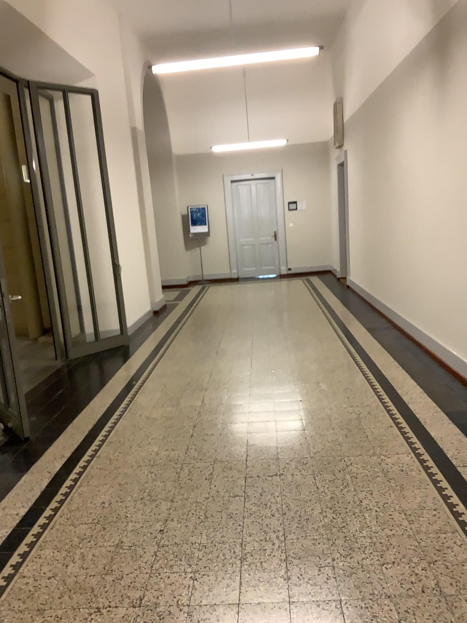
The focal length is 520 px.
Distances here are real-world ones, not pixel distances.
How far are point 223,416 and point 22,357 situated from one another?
1558 millimetres

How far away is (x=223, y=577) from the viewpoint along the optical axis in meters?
2.24

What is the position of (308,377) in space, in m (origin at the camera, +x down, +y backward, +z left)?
(0.66, -4.75, -0.70)

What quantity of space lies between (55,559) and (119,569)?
0.34m

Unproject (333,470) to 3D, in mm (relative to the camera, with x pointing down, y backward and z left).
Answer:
(972, -3064, -594)

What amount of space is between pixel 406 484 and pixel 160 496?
53.4 inches

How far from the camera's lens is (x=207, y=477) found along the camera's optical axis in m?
3.08

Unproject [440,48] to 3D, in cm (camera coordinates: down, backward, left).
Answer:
(-216, -438, -175)

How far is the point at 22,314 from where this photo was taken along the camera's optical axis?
386 centimetres

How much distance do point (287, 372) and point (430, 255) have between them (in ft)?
5.70

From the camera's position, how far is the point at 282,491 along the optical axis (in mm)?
2869

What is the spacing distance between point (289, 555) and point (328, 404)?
6.06ft

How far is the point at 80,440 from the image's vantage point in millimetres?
3740

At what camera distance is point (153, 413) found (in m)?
4.14

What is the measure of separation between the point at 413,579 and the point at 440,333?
3.08 meters

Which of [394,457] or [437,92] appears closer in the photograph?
[394,457]

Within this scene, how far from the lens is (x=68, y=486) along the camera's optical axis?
3.09m

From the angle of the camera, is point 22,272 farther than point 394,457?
Yes

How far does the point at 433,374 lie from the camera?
4.51m

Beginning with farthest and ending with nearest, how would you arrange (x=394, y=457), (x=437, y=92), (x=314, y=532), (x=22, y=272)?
1. (x=437, y=92)
2. (x=22, y=272)
3. (x=394, y=457)
4. (x=314, y=532)

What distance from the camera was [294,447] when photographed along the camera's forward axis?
11.1 feet

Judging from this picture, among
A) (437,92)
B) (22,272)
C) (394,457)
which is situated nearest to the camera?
(394,457)

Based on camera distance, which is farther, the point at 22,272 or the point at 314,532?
the point at 22,272
